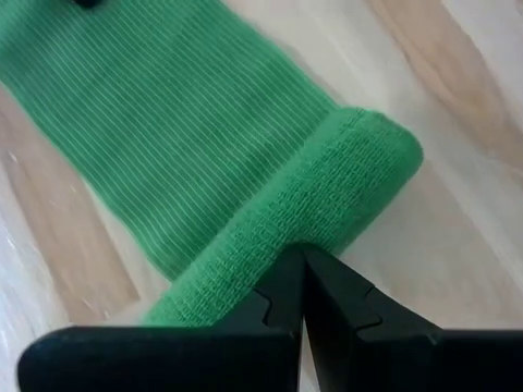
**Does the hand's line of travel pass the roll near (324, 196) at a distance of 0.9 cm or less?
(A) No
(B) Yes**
A

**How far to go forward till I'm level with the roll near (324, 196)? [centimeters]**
0.9 cm.

